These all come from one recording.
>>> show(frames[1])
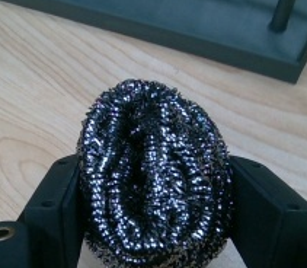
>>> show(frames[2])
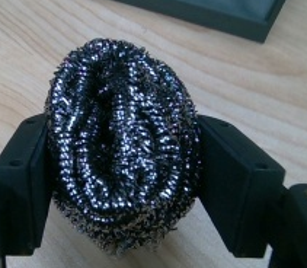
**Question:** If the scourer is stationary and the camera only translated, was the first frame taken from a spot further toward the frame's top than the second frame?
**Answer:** yes

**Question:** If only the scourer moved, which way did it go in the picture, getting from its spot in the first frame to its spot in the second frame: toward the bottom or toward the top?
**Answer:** toward the top

